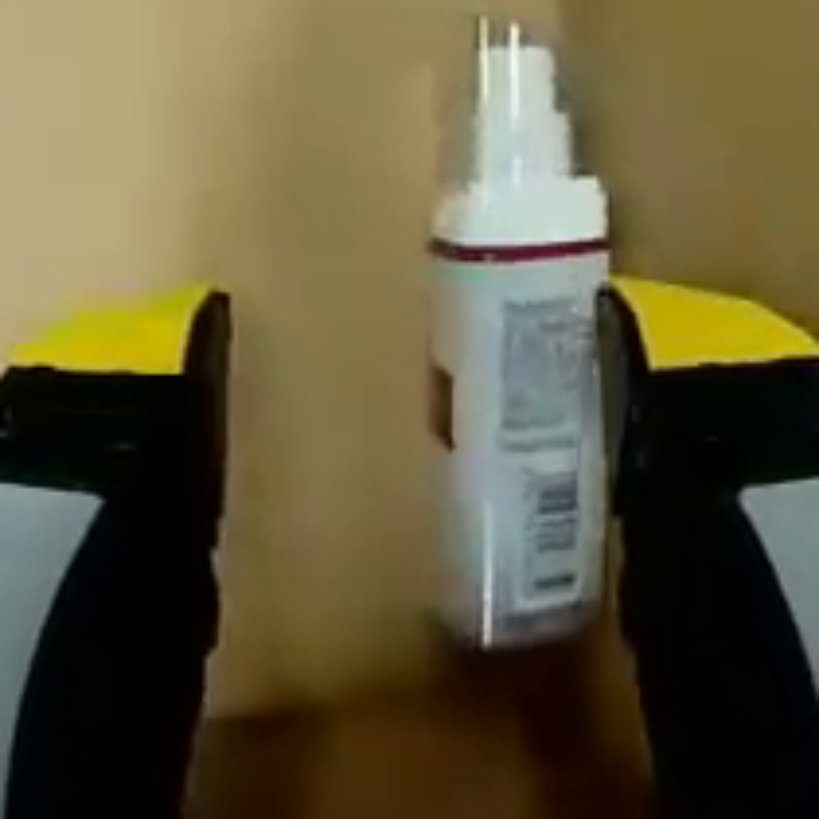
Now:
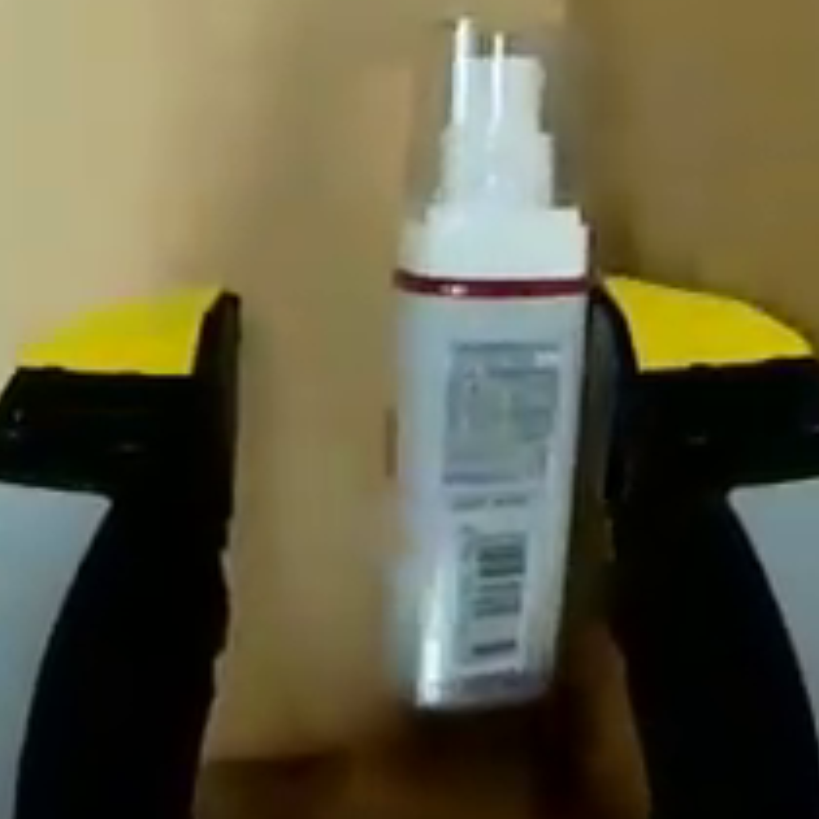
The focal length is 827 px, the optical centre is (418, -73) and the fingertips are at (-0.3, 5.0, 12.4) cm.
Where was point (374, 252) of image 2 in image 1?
[404, 227]
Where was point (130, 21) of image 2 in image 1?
[158, 18]
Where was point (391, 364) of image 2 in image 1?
[433, 328]
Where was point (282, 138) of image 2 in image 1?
[289, 129]
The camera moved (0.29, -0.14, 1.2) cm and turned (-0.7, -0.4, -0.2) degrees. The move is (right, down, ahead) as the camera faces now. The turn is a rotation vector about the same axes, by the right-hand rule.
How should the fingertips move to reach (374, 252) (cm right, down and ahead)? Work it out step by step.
In image 1: (404, 227)
Lens distortion: significant, but it mostly cancels in the depth
With the camera's turn undone = (404, 227) rotated by (0.7, 0.4, 0.2) degrees = (409, 216)
Disparity in y = 216 - 252 = -36 px
Pixels from centre = 216 - (-73) = 289 px
Depth = (focal length × move down - pixels from centre × move ahead) / disparity = (827 × (-0.14) - 289 × 1.2) / (-36) = (-115.78 - 346.8) / (-36) = -462.58 / (-36) = 12.8 cm
Right of the camera ≈ -0.7 cm
Down from the camera ≈ 5.4 cm
Offset = (right, down, depth) - fingertips = (-0.7, 5.4, 12.8) - (-0.3, 5.0, 12.4) = (-0.4, 0.4, 0.4) cm
Is that point where the fingertips would close? yes
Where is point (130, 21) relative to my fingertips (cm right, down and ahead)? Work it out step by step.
In image 1: (158, 18)
Lens distortion: too large to triangulate
Estimated depth ≈ 13.4 cm
Right of the camera ≈ -4.9 cm
Down from the camera ≈ 1.6 cm
Offset = (right, down, depth) - fingertips = (-4.9, 1.6, 13.4) - (-0.3, 5.0, 12.4) = (-4.6, -3.4, 1.0) cm
Is that point where the fingertips would close? no
